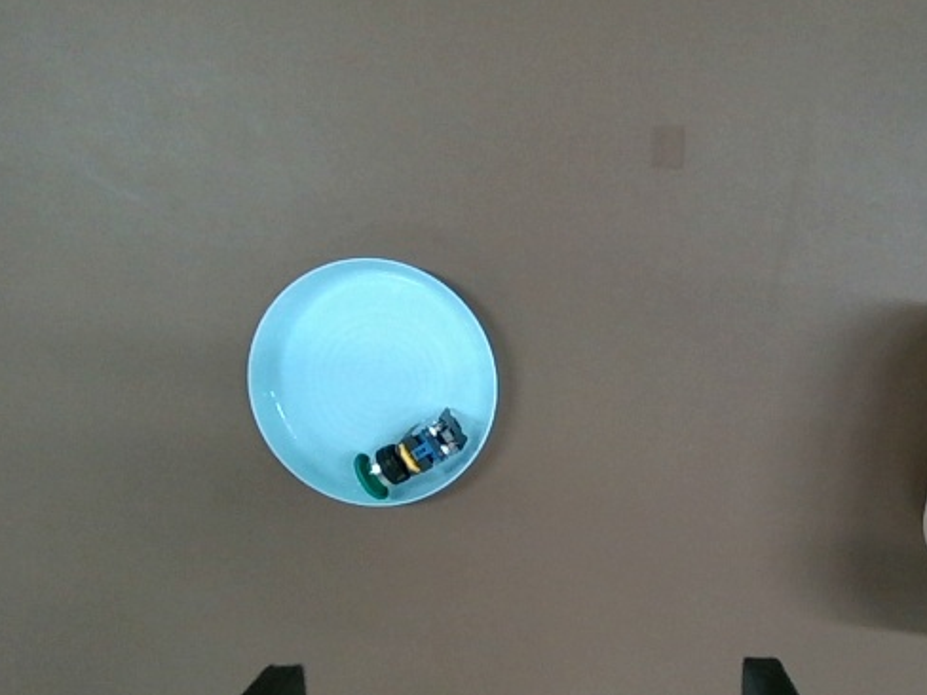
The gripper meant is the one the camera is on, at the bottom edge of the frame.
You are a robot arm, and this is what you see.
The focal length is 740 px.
**tcp to the light blue plate at (369, 346) along the approach axis, how far
(in centimeters)**
~39.5 cm.

**Which horizontal and vertical shift centers the end effector on the light blue plate at (369, 346) in centimeters?**
Left: 14.5 cm; up: 6.6 cm.

